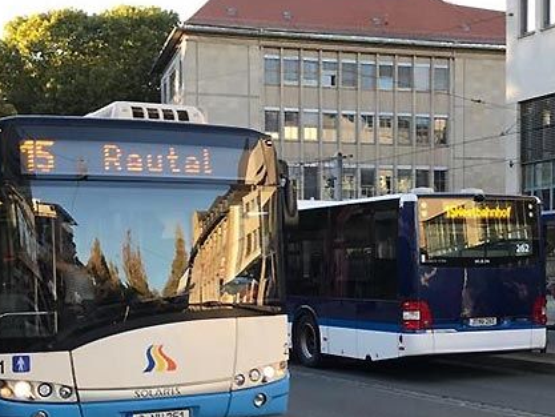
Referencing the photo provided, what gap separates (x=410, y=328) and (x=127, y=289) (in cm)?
702

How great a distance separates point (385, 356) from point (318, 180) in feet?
149

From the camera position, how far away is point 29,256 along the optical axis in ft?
24.3

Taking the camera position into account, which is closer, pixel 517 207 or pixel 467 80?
pixel 517 207

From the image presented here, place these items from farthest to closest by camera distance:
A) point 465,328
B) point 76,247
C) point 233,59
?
point 233,59 → point 465,328 → point 76,247

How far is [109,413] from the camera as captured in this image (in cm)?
751

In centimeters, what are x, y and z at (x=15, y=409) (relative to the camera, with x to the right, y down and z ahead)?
(-202, 155, 726)

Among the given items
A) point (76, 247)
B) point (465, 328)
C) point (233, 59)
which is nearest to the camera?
point (76, 247)

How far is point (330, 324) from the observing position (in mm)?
15997

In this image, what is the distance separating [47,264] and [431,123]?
57273 millimetres

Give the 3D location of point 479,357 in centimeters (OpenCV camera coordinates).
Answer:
(365, 269, 1741)

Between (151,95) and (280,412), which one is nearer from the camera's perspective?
(280,412)

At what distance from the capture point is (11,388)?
7.28 m

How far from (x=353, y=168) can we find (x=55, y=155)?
54.1 m

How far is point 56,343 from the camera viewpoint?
289 inches

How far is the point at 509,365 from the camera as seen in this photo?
631 inches

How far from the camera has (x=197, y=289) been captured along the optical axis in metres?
7.90

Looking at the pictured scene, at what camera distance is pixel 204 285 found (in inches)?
312

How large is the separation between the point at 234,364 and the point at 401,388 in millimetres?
5960

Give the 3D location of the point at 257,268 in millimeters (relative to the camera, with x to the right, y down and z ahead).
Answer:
(-173, 517, 8262)

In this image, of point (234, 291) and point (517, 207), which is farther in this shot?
point (517, 207)

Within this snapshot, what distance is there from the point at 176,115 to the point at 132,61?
57043mm

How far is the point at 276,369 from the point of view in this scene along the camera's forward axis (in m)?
8.33
